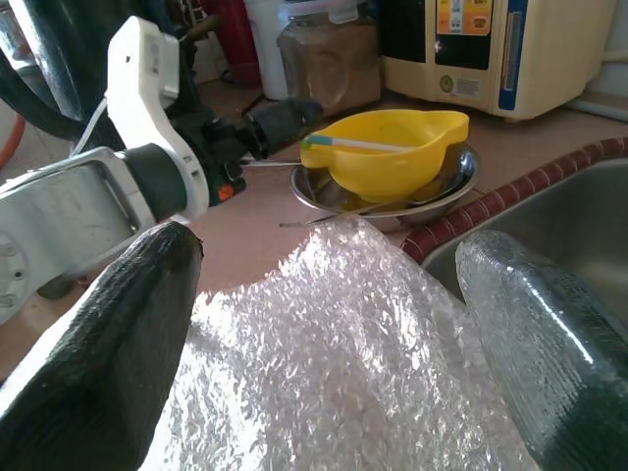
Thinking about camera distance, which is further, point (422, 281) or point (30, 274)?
point (422, 281)

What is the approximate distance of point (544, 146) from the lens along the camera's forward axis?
38.6cm

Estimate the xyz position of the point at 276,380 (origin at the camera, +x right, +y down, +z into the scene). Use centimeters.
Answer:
(-1.8, 7.4, 19.5)

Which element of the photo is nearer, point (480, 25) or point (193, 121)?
point (193, 121)

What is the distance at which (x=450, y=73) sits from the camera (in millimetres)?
438

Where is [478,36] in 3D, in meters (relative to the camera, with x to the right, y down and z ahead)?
(0.167, -0.194, 0.391)

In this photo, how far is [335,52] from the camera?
0.487m

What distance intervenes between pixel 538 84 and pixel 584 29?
0.067 metres

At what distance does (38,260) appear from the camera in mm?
182

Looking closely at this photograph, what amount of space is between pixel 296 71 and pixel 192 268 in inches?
18.95

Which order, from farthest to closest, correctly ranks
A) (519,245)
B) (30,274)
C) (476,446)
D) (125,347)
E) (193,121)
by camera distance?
(193,121), (30,274), (476,446), (519,245), (125,347)

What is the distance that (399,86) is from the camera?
522 millimetres

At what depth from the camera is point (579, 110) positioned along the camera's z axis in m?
0.437

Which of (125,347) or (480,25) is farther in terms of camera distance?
(480,25)

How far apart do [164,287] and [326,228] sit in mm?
205

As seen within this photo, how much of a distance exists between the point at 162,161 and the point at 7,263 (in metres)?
0.088

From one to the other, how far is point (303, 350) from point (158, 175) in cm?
12.5

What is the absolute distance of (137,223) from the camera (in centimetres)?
21.3

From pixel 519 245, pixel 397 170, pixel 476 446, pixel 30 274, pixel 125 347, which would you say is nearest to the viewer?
pixel 125 347

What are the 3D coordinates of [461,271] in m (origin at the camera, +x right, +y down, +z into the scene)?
(0.037, 0.010, 0.097)

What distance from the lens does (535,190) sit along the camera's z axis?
0.348m

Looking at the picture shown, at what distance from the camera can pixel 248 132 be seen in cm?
24.6

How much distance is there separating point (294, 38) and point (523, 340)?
50.6cm
